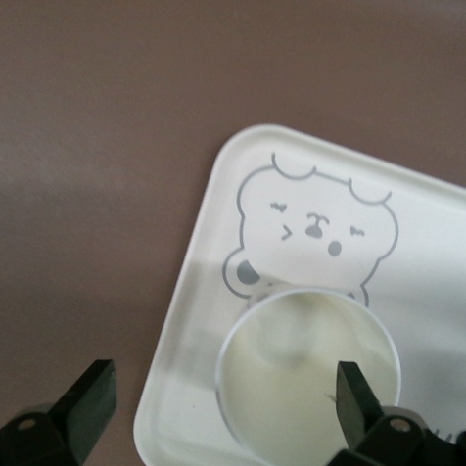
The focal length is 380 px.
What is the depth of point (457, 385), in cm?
24.1
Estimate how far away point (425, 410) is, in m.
0.24
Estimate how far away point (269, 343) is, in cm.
22.9
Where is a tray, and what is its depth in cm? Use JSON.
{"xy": [454, 264], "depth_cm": 23.9}
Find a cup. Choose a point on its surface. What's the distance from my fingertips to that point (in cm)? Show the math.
Where the fingertips would meet: pixel (226, 382), depth ≈ 16.4 cm
Cup: pixel (282, 349), depth ≈ 23.0 cm
Ahead = object depth − fingertip depth = 23.0 − 16.4 = 6.6 cm
Right of the fingertips ≈ 3.0 cm
Down from the fingertips ≈ 0.5 cm
Distance = √(ahead² + right² + down²) = √(6.6² + 3.0² + 0.5²) = 7.3 cm
